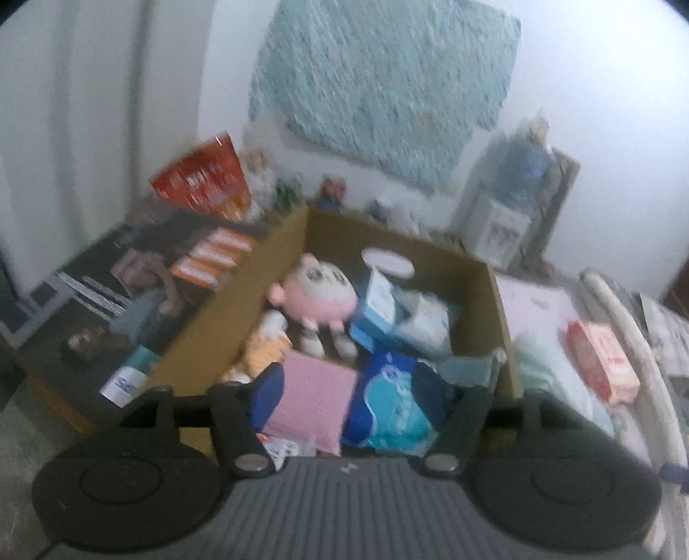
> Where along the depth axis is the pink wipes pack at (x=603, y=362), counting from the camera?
420 mm
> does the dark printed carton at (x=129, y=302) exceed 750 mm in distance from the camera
No
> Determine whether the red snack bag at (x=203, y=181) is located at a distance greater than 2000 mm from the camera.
No
